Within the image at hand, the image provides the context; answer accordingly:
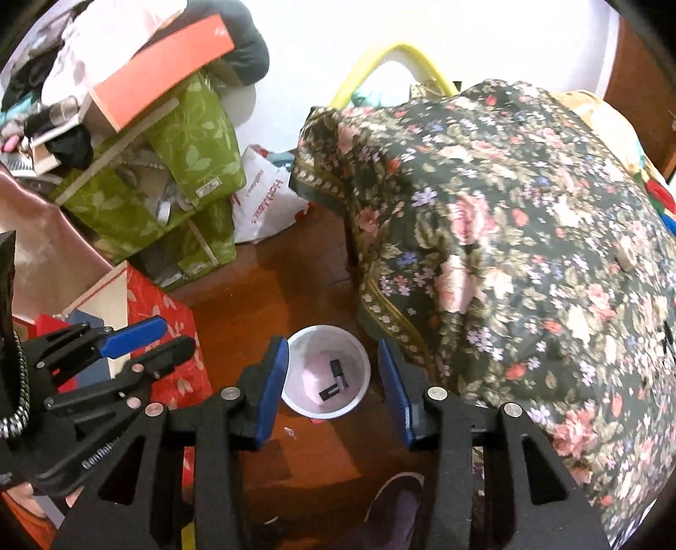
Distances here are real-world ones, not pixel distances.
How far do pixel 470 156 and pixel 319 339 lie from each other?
17.83 inches

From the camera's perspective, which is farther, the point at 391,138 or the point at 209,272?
the point at 209,272

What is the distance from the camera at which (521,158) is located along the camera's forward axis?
284 millimetres

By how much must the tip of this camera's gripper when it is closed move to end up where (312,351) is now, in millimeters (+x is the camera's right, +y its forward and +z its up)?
(-44, 476, -133)

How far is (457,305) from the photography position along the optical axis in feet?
0.782

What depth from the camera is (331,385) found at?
602 mm

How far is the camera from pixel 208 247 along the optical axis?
74.4cm

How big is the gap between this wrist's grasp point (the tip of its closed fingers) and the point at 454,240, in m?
0.178

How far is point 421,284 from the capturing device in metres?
0.282

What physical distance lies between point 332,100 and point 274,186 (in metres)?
0.443

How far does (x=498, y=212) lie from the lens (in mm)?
231

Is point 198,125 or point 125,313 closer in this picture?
point 198,125

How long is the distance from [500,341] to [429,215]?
0.145 meters

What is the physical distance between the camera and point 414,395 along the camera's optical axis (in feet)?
0.257

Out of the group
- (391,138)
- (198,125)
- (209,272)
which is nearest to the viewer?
(391,138)

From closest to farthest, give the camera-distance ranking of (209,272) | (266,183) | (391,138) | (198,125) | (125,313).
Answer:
(391,138), (198,125), (125,313), (266,183), (209,272)

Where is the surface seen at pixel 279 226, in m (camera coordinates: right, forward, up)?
(-0.171, 0.848, 0.180)

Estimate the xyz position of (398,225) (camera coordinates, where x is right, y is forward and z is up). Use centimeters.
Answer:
(7.6, 27.9, 6.0)

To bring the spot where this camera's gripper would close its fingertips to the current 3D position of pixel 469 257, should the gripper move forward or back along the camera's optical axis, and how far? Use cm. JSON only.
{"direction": "forward", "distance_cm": 10.0}

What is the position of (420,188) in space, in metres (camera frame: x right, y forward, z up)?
(0.096, 0.253, 0.097)

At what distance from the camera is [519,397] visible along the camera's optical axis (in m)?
0.192

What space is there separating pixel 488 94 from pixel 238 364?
0.918 m

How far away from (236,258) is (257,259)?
0.255 ft

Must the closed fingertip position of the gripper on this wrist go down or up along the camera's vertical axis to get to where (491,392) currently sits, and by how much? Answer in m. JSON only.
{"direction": "down", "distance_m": 0.078}

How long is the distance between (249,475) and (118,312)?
521 mm

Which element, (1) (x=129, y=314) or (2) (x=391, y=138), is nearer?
(2) (x=391, y=138)

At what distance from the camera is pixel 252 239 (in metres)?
0.845
